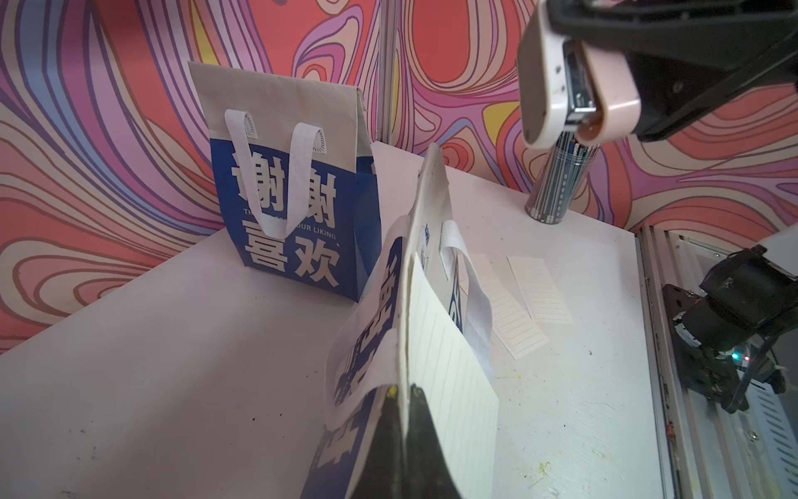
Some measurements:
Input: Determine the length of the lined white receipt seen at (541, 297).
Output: 0.130 meters
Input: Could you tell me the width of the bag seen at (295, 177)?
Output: 0.208 meters
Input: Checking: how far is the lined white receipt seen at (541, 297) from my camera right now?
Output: 0.469 meters
